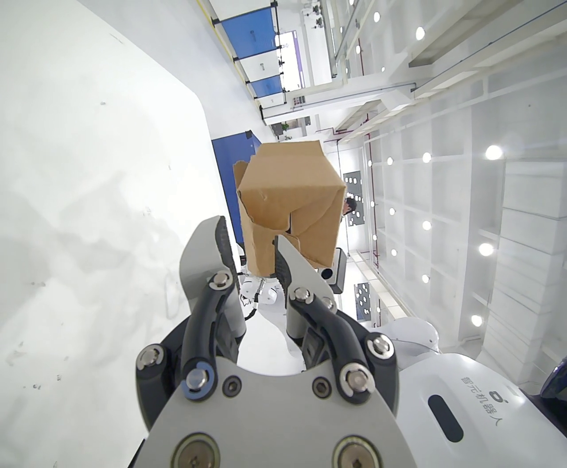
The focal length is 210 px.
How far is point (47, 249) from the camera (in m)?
0.197
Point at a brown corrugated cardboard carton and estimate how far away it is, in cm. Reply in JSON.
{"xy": [290, 190], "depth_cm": 15.6}
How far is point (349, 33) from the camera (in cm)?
477.1
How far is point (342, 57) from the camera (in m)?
5.132
